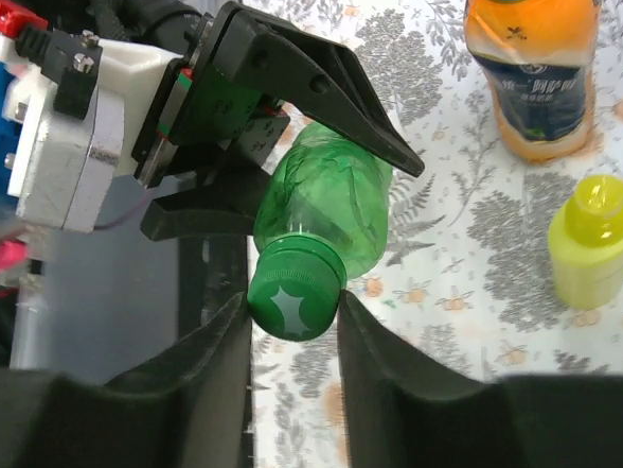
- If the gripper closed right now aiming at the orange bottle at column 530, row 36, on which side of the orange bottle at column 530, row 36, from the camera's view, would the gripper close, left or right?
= left
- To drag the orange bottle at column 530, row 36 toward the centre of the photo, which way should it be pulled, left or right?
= left
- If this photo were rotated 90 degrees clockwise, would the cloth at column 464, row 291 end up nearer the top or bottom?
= bottom
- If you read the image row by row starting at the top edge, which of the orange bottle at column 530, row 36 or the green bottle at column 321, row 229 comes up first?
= the orange bottle
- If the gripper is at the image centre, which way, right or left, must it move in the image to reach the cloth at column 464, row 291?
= right
